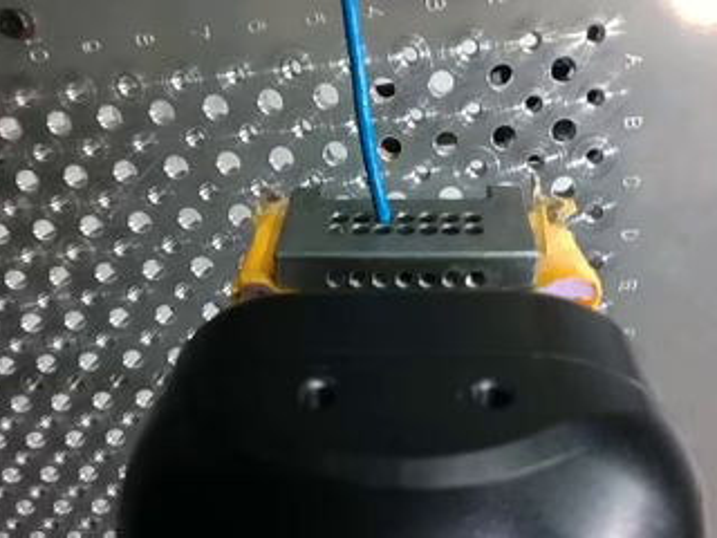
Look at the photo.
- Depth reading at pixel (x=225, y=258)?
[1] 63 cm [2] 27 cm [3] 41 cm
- 2
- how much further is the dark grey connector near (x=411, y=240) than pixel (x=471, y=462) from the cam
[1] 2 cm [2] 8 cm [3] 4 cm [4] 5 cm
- 4
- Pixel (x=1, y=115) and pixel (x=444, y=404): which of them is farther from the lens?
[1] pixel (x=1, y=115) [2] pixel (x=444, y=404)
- 1
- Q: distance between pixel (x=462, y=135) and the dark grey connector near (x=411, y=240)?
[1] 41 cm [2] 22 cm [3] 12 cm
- 3
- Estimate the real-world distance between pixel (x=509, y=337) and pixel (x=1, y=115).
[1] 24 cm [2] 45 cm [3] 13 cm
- 1
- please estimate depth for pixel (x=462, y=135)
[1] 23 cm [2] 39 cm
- 1
